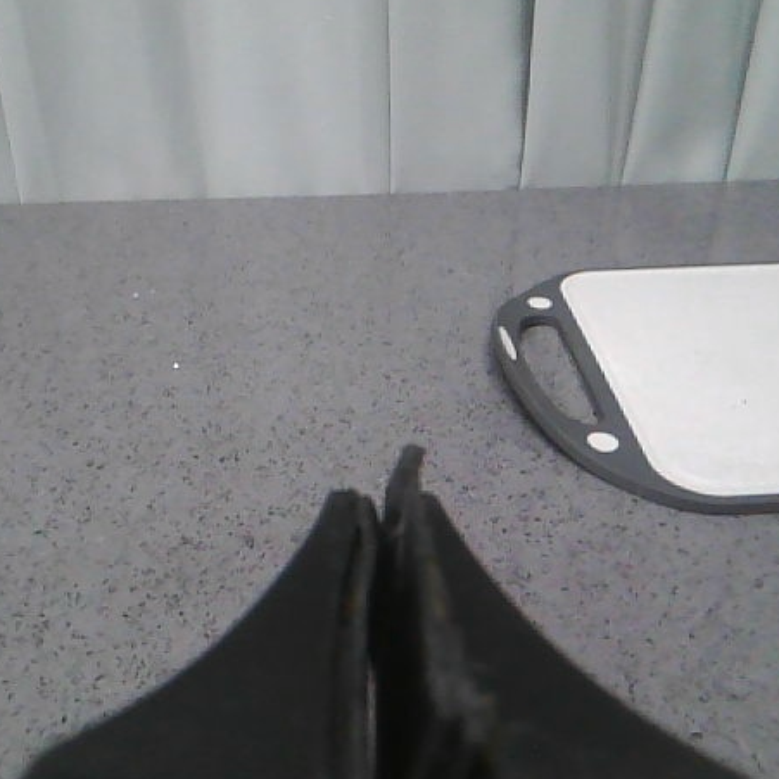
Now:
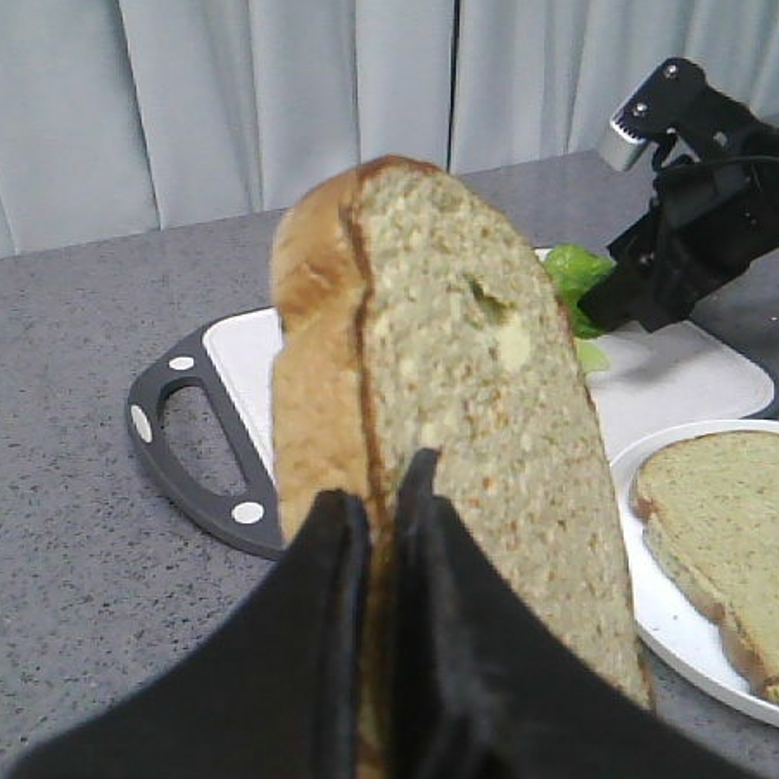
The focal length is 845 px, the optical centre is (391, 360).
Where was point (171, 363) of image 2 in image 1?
[530, 301]
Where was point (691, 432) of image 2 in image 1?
out of view
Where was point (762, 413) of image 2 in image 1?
out of view
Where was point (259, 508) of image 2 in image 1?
[614, 441]
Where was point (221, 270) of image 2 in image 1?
[577, 231]
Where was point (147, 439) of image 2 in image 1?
[513, 357]
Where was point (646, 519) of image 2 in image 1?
out of view
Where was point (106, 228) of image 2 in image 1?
[471, 181]
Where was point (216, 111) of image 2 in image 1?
[600, 79]
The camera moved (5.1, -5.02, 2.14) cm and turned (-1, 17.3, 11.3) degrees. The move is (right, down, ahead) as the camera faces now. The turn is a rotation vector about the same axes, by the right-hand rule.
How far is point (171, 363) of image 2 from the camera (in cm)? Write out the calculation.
Match in image 1: (530, 301)
Lens distortion: small
Corrected for the turn = (530, 301) rotated by (1, -17.3, -11.3) degrees = (259, 285)
Disparity in x = 259 − 171 = 88 px
Pixels from centre = 259 − 391 = -132 px
Depth = (focal length × move right − pixels from centre × move ahead) ÷ disparity = (845 × 5.1 − (-132) × 2.14) ÷ 88 = (4309.5 − (-282.48)) ÷ 88 = 4591.98 ÷ 88 = 52.2 cm
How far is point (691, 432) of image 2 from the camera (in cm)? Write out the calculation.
Match in image 1: out of view, so can't triangulate
Depth ≈ 43.9 cm
